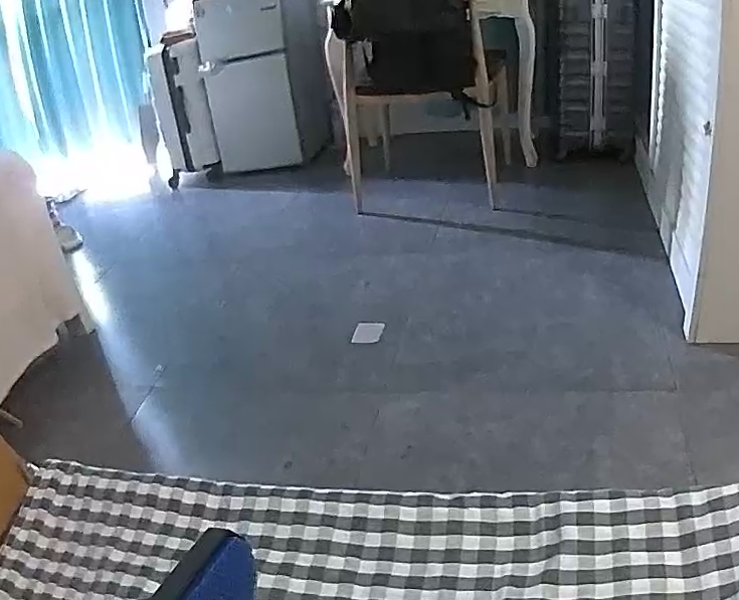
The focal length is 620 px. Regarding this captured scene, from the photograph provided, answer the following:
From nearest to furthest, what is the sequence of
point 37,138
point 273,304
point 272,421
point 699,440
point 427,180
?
1. point 699,440
2. point 272,421
3. point 273,304
4. point 427,180
5. point 37,138

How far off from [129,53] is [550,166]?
2.271m

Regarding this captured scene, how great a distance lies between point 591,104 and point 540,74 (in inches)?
8.88

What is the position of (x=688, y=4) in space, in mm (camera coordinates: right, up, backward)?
(688, 709, -1181)

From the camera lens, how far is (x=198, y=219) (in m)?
2.346

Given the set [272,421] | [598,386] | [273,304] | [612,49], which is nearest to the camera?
[598,386]

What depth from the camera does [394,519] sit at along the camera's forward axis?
36.5 centimetres

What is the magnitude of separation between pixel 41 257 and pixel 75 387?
0.356 metres

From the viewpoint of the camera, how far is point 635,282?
1.456 m

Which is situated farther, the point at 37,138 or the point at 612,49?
the point at 37,138

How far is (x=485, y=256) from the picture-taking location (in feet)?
5.542

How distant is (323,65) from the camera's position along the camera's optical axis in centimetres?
263.4

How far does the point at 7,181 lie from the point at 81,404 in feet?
1.973

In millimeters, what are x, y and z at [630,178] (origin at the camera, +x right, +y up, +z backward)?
(899, 445, -2017)

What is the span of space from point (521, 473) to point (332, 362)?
53.5cm

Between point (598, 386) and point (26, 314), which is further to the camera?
point (26, 314)

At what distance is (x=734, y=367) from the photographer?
1125 mm

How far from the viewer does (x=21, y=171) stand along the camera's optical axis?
143.9 cm

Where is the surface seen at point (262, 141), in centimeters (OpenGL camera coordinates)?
(-46.8, 66.6, -255.2)

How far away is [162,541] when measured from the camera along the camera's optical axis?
0.389 meters

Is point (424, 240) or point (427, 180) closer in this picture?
point (424, 240)

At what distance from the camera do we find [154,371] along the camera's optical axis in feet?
4.967

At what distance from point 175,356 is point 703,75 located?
1397 mm
